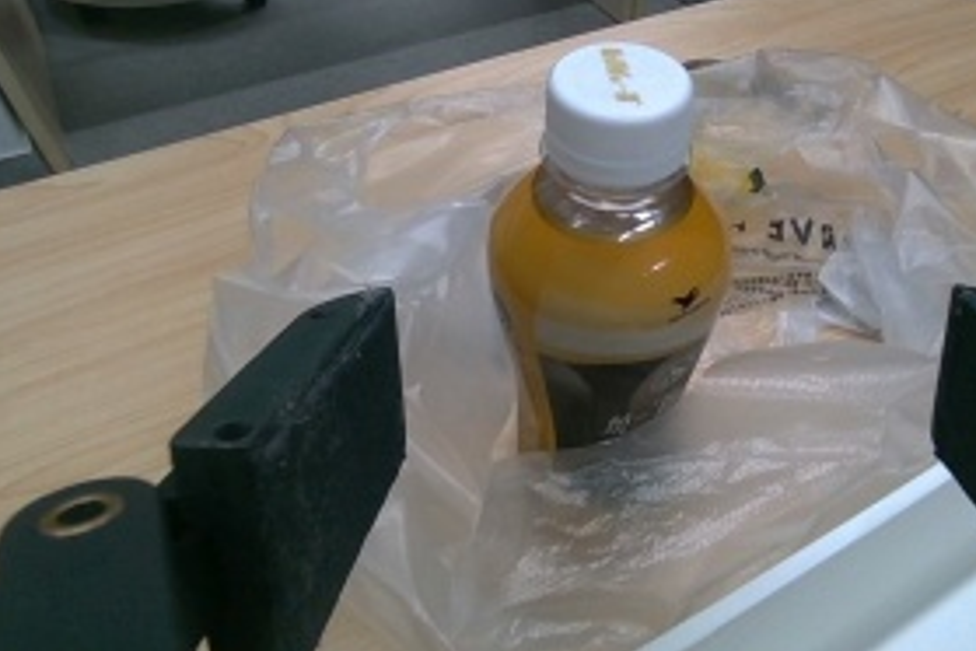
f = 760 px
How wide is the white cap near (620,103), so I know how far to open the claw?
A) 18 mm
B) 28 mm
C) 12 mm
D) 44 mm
B)
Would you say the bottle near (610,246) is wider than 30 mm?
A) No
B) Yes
B)
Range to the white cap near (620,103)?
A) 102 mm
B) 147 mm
B)
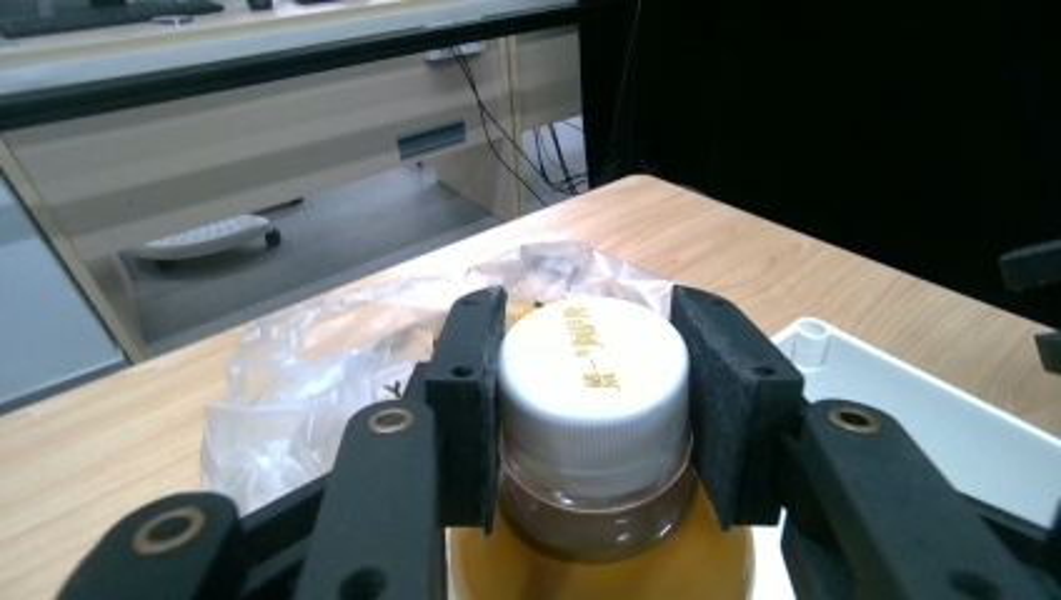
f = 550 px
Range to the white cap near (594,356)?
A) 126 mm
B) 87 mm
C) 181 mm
B)
